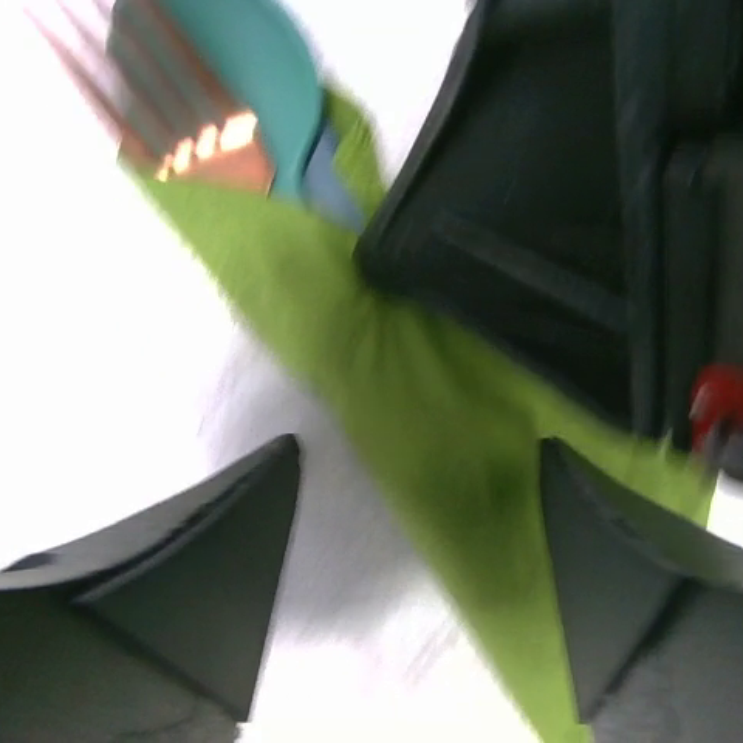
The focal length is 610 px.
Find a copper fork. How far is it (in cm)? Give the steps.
Location: (177, 123)
Endpoints: (112, 130), (198, 55)
Size in pixels = √((198 − 112)² + (130 − 55)²) = 114 px
True size ≈ 2.6 cm
Distance from the camera = focal length × true size / size in pixels = 610 × 2.6 / 114 = 13.9 cm
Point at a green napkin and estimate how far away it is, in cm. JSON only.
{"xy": [446, 421], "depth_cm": 15.9}
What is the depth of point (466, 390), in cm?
15.9
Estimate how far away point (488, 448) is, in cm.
16.3
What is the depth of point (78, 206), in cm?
13.5
